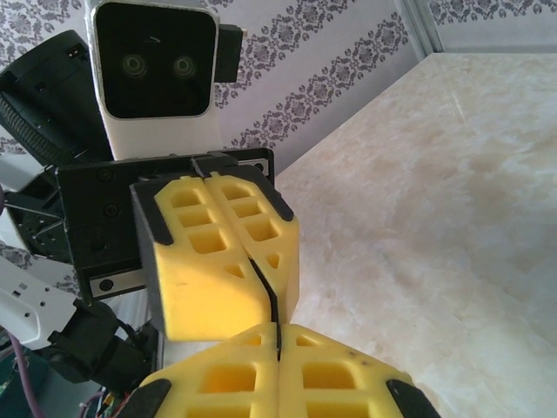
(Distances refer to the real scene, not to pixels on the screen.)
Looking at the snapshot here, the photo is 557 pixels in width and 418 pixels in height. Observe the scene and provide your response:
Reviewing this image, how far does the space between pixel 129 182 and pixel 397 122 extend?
535 millimetres

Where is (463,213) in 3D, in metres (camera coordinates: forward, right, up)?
(0.369, 0.200, -0.001)

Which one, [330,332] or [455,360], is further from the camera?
[330,332]

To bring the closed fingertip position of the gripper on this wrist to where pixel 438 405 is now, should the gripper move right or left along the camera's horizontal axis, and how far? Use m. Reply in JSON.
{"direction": "right", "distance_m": 0.120}

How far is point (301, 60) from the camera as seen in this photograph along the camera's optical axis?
68.9 centimetres

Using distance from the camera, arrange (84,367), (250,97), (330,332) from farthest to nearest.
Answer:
1. (250,97)
2. (84,367)
3. (330,332)

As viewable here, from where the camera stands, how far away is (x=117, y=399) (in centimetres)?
48.2

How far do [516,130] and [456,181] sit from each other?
0.313 ft

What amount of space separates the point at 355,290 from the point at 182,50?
12.48 inches

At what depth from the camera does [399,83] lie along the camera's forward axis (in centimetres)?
68.7

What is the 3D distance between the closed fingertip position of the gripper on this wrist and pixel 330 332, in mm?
289

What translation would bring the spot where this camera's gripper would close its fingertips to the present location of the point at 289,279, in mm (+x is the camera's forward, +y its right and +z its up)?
(11, 3, 15)

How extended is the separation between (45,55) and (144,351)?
465mm

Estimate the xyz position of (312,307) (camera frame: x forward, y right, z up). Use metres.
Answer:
(0.402, 0.039, -0.112)

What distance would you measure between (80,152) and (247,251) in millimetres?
143

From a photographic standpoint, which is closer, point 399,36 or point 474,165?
point 474,165

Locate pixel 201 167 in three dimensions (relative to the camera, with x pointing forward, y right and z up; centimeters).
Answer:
(14.6, -3.3, 1.9)

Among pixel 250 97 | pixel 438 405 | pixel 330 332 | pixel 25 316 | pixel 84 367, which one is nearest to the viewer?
pixel 438 405

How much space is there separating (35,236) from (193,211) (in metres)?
0.19

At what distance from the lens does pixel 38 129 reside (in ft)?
0.62

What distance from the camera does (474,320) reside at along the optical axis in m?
0.28

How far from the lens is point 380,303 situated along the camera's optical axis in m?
0.35

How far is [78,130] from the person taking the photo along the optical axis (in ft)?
0.62

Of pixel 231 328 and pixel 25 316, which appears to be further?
pixel 25 316

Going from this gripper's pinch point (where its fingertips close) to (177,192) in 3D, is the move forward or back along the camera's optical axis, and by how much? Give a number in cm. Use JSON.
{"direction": "forward", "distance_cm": 3.3}

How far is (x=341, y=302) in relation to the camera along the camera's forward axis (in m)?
0.38

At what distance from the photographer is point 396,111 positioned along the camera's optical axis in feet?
2.02
